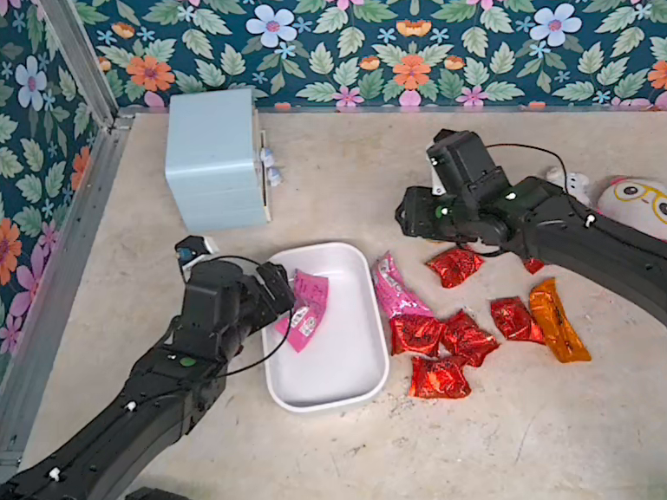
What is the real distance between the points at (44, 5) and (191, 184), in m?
0.403
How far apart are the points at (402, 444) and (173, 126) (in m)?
0.572
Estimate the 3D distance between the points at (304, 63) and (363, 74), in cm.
11.3
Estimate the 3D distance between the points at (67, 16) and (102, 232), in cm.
37.2
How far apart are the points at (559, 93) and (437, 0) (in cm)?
32.3
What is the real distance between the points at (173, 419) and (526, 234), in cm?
38.2
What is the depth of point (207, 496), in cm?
81.6
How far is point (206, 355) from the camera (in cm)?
67.8
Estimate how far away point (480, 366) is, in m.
0.886
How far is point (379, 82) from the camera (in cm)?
122.0
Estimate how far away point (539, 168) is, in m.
1.127
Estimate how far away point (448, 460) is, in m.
0.832
